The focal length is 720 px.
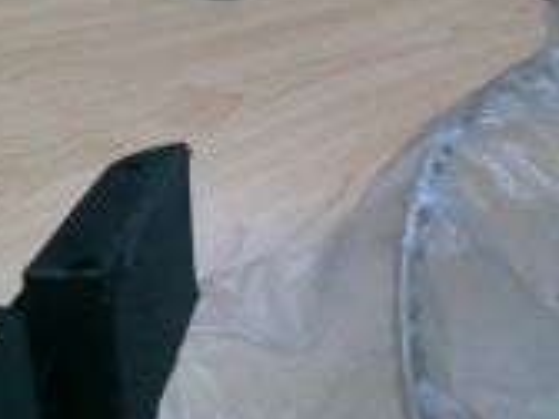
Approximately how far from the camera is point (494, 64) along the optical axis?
437 mm

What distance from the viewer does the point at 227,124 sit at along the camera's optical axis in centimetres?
32.8

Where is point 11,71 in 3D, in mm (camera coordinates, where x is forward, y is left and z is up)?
(305, 113, 59)

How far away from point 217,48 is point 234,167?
0.079 m

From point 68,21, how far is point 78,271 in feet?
0.956

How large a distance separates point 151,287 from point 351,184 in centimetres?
25.2

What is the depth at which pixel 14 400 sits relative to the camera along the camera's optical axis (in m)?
0.060

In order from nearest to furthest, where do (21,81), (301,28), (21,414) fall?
1. (21,414)
2. (21,81)
3. (301,28)

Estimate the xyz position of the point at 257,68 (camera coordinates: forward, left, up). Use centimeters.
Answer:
(35.9, 1.1, 7.1)

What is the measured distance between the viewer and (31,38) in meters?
0.321

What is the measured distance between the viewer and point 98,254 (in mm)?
74

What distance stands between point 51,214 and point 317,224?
108 mm

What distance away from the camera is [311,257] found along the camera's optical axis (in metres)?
0.297

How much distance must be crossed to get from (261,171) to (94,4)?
4.75 inches

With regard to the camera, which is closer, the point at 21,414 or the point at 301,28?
the point at 21,414

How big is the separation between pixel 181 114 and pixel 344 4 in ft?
0.498

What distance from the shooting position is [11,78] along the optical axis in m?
0.303

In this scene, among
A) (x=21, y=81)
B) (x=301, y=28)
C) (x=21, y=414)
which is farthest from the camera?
(x=301, y=28)

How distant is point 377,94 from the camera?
0.379m

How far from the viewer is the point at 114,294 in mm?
72

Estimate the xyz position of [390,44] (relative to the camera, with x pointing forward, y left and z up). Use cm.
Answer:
(41.2, -6.5, 9.6)
